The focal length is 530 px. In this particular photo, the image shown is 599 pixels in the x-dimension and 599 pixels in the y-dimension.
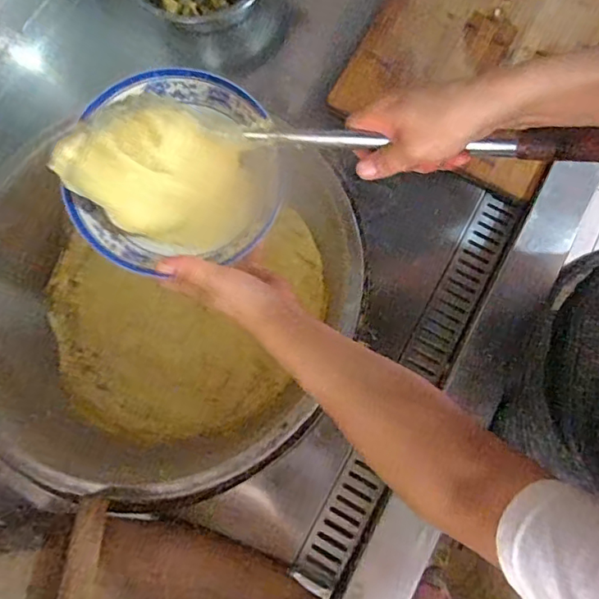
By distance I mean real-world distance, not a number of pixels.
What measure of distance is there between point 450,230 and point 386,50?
27.6cm

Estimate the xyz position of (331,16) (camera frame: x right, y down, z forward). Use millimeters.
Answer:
(52, -473, 830)

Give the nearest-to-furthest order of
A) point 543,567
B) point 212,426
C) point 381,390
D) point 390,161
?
point 543,567, point 390,161, point 381,390, point 212,426

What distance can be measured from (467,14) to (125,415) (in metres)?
0.771

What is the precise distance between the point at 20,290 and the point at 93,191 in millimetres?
449

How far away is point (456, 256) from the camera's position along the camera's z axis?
27.10 inches

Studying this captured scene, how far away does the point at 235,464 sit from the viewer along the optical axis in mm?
650

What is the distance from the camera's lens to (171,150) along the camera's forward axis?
1.487 feet

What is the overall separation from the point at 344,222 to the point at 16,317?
0.489 metres

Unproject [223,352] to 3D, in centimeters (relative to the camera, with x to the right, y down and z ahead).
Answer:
(-11.1, 7.7, 85.1)

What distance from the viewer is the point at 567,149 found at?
0.371 meters

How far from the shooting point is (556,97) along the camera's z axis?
1.113ft

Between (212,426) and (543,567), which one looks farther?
(212,426)

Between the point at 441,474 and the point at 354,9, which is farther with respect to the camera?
the point at 354,9

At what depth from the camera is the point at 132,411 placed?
84.0cm

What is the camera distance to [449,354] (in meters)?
0.675

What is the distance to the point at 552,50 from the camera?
0.685 m

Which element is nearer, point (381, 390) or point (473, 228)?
point (381, 390)

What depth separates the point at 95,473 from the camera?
2.252 feet

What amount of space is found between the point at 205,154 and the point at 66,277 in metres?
0.485

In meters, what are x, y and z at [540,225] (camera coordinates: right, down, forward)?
(0.303, -0.092, 0.624)

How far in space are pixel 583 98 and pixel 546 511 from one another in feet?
0.903

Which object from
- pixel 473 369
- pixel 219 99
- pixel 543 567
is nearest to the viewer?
pixel 543 567
